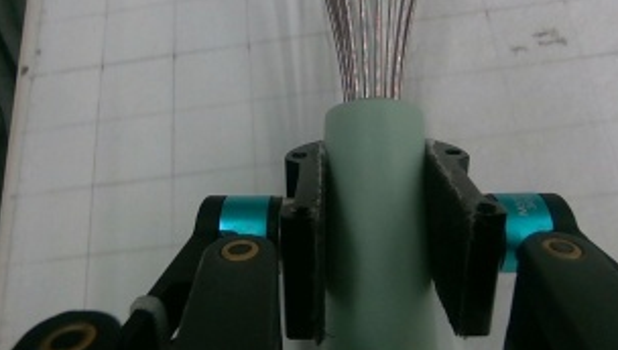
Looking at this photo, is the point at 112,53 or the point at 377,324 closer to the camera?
the point at 377,324

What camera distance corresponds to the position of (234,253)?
0.226 ft

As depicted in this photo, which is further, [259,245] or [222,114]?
[222,114]

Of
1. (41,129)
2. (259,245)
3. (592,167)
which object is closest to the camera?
(259,245)

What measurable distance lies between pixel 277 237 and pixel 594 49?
0.108 m

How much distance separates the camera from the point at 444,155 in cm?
8.6

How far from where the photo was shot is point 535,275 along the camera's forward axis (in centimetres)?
6.3

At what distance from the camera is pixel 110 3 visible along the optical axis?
0.147m

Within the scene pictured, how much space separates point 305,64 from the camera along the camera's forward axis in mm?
131

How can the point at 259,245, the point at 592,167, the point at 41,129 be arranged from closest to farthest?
the point at 259,245 → the point at 592,167 → the point at 41,129

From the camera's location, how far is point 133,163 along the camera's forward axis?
0.423 ft

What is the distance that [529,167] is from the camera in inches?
4.47

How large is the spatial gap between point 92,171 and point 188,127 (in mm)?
30

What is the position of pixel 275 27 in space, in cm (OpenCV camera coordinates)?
(-1.0, -4.6, 13.6)

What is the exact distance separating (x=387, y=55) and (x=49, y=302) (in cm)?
10.8

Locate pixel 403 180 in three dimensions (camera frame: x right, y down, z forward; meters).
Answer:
(0.018, 0.001, 0.084)

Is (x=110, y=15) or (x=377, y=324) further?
(x=110, y=15)

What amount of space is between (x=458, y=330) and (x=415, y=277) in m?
0.011

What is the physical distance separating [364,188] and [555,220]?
0.033m

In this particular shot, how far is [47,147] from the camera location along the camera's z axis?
13.4cm

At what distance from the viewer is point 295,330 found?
0.075 metres

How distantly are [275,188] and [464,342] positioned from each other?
0.198 feet

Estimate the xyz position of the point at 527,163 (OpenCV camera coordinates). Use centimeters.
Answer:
(5.8, -0.3, 11.4)
